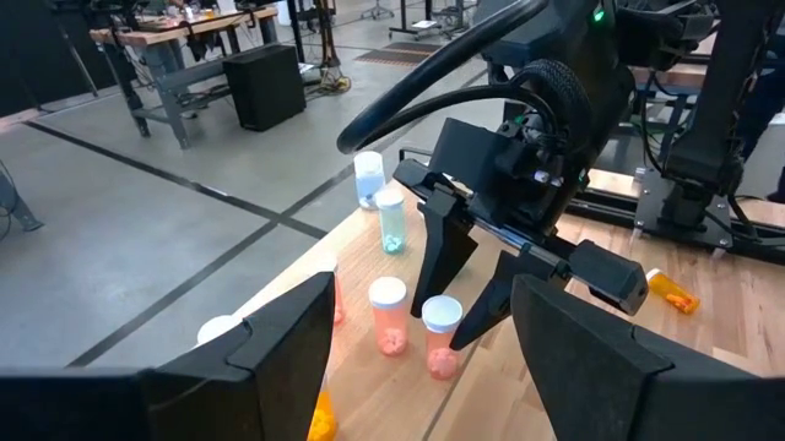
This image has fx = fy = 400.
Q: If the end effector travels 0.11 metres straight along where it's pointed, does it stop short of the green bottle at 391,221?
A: yes
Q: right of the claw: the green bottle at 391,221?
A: no
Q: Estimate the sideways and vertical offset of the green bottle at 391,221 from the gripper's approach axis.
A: left by 0.014 metres, down by 0.074 metres
